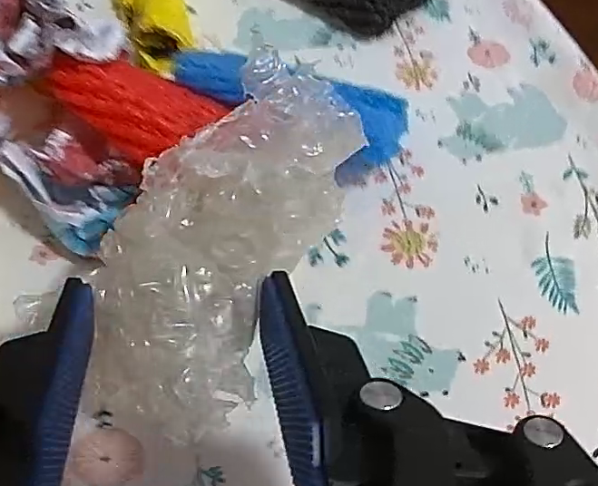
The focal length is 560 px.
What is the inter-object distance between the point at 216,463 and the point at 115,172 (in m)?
0.104

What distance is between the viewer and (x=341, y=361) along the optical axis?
98 mm

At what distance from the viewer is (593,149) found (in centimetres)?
22.2

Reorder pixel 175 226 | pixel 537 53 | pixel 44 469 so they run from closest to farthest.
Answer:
pixel 44 469 < pixel 175 226 < pixel 537 53

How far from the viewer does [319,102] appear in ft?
0.457

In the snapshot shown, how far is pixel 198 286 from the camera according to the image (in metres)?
0.118

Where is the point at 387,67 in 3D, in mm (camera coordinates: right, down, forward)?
(44, -81, 254)

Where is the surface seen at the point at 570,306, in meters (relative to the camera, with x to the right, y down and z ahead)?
(0.099, 0.026, 0.186)

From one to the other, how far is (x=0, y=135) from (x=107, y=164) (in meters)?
0.053

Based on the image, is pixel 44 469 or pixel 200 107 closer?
pixel 44 469

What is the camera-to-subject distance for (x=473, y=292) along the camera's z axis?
191mm

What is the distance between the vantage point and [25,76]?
0.181m

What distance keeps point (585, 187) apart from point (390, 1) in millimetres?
131

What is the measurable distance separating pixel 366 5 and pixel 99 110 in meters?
0.146

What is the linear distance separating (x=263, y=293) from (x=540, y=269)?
0.123 meters

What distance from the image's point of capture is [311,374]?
93 millimetres

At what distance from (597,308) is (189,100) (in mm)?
170

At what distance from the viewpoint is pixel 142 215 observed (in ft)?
0.401

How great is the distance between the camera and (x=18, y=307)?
7.25 inches

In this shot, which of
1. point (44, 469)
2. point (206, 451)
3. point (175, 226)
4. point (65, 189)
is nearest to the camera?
point (44, 469)

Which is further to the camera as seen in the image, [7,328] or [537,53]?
[537,53]

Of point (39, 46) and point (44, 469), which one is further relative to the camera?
point (39, 46)

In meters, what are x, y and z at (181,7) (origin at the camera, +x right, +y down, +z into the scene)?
(-0.055, -0.114, 0.250)
